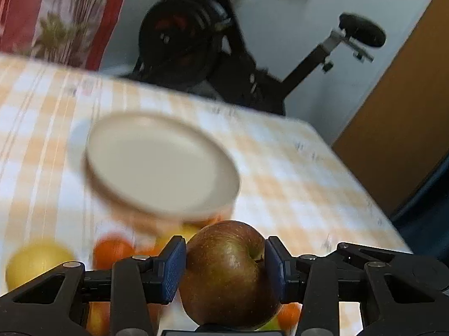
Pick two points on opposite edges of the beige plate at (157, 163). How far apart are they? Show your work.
True size ~ 19.1 cm
Edge pixels: (86, 147), (239, 185)
Size in the image = sqrt((239 - 86)**2 + (185 - 147)**2) = 158 px
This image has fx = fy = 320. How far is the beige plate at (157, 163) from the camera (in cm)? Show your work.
Depth = focal length * true size / size in the image = 320 * 19.1 / 158 = 38.7 cm
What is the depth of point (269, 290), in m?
0.133
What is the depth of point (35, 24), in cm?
66.7
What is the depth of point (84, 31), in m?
0.876
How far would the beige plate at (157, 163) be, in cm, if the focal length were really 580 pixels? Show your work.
Depth = focal length * true size / size in the image = 580 * 19.1 / 158 = 70.1 cm
